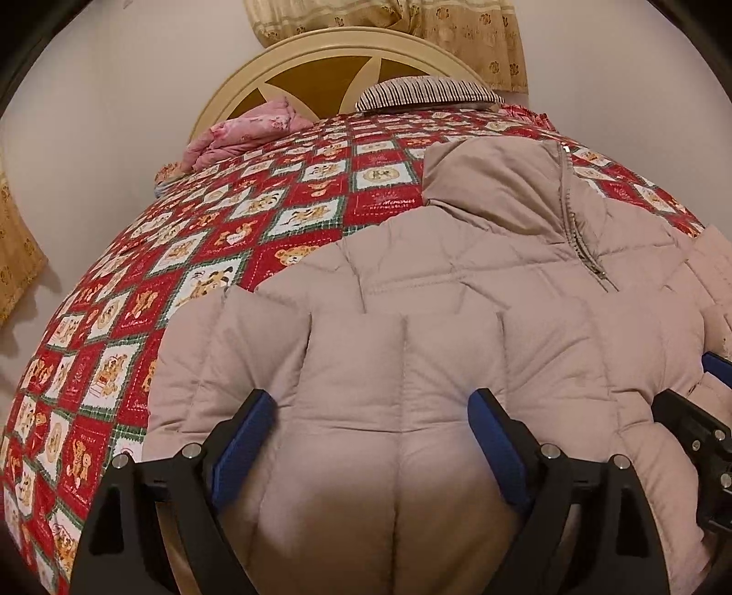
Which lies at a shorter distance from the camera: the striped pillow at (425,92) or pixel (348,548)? pixel (348,548)
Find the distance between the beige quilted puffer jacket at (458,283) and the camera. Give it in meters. 0.140
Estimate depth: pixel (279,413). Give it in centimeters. 10.1
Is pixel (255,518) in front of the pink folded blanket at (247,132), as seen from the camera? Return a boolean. True
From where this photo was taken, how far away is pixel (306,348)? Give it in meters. 0.119
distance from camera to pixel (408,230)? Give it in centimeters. 18.0
